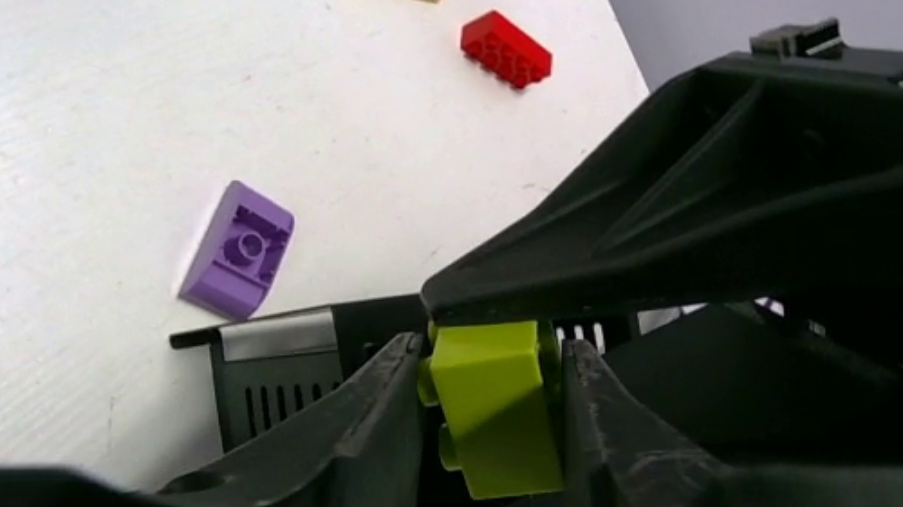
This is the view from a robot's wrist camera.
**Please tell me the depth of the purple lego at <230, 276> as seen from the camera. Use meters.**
The depth is 0.329 m.

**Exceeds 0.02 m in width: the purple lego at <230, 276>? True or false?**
True.

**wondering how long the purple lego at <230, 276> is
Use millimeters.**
It's about 58 mm long.

